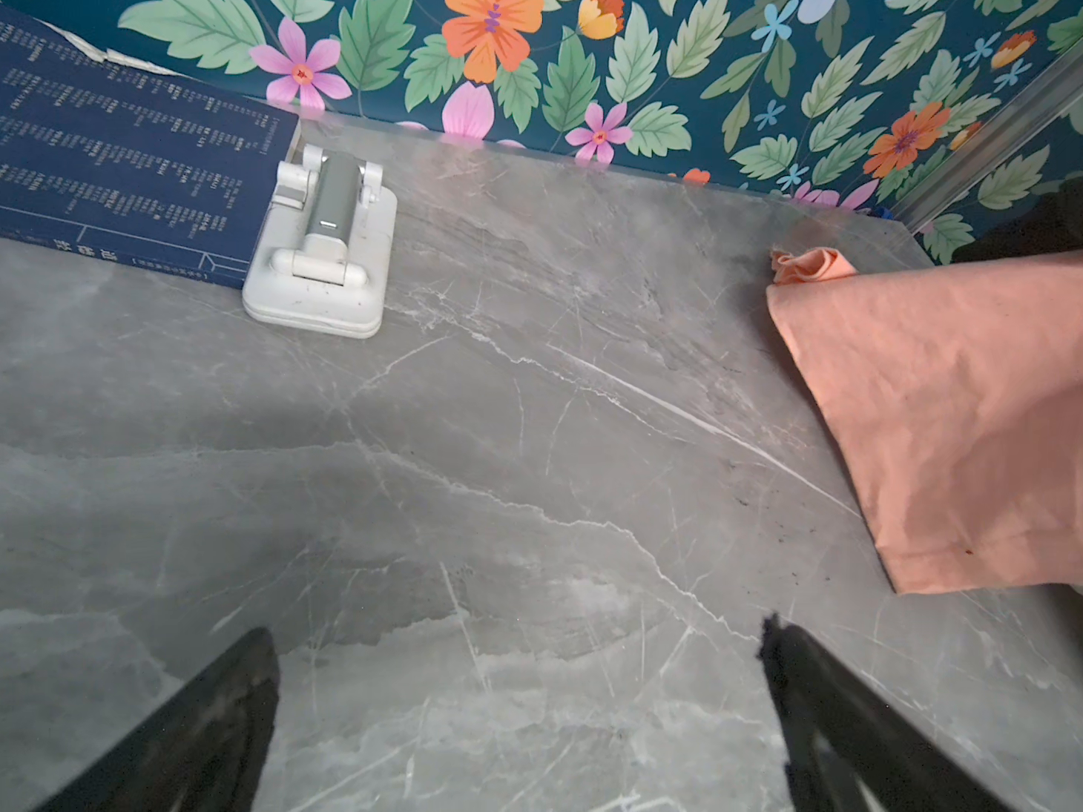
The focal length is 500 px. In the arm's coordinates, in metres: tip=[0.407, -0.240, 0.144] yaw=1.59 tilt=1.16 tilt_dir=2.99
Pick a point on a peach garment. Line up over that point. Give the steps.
Peach garment: pixel (1044, 396)
Spot straight below the gripper: (407, 728)
Offset right in the picture ~ 0.367 m
Offset up in the picture ~ 0.163 m
Picture right, in the arm's axes = (cos(yaw), sin(yaw)) = (cos(1.59), sin(1.59)) = (-0.019, 1.000)
Picture up, in the arm's axes = (-sin(yaw), cos(yaw)) = (-1.000, -0.019)
Move = offset right * picture right + offset up * picture up = 0.367 * (-0.019, 1.000) + 0.163 * (-1.000, -0.019) = (-0.170, 0.364) m
Target = tip + move = (0.407, -0.240) + (-0.170, 0.364) = (0.237, 0.124) m
Distance to move = sqrt((-0.170)**2 + 0.364**2) = 0.402 m
Already lined up (within 0.02 m)? 0.402 >= 0.02, so no
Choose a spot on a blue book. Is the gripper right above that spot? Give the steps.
Blue book: pixel (6, 136)
Spot straight below the gripper: (407, 728)
Offset right in the picture ~ -0.226 m
Offset up in the picture ~ 0.217 m
Picture right, in the arm's axes = (cos(yaw), sin(yaw)) = (cos(1.59), sin(1.59)) = (-0.019, 1.000)
Picture up, in the arm's axes = (-sin(yaw), cos(yaw)) = (-1.000, -0.019)
Move = offset right * picture right + offset up * picture up = -0.226 * (-0.019, 1.000) + 0.217 * (-1.000, -0.019) = (-0.213, -0.230) m
Target = tip + move = (0.407, -0.240) + (-0.213, -0.230) = (0.194, -0.470) m
Distance to move = sqrt((-0.213)**2 + (-0.230)**2) = 0.313 m
Lined up (within 0.02 m)? 0.313 >= 0.02, so no
